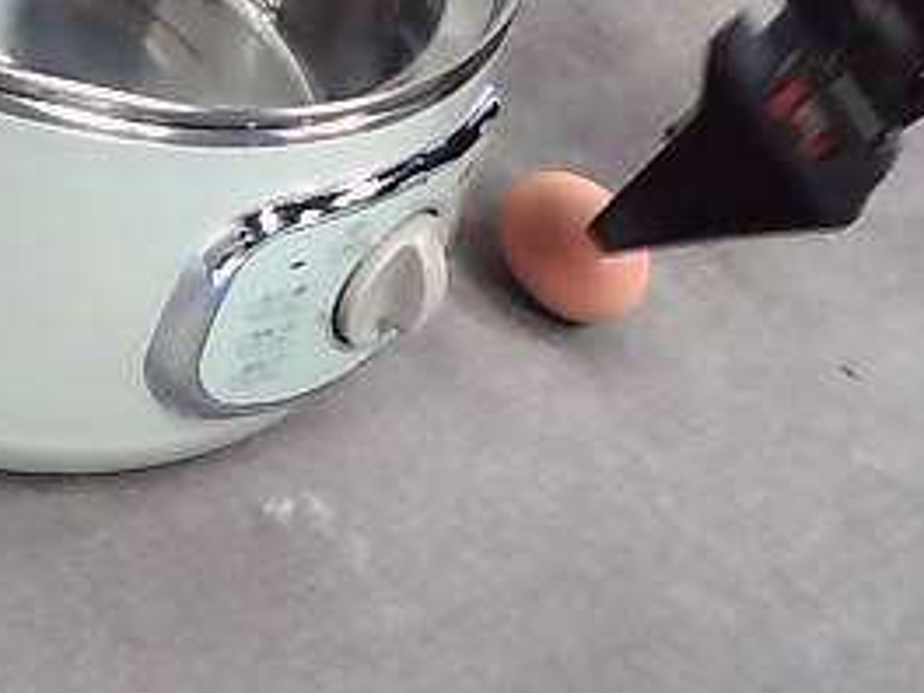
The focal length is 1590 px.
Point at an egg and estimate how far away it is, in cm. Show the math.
Position in the image: (568, 250)
Edge pixels: (525, 180), (614, 318)
Span in the image = sqrt((614 - 525)^2 + (318 - 180)^2) = 164 px
True span ≈ 5.6 cm
Depth = focal length * true span / span in the image = 1590 * 5.6 / 164 = 54.3 cm
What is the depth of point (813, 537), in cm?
52.3
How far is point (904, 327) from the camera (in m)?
0.612
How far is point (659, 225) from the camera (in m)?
0.490
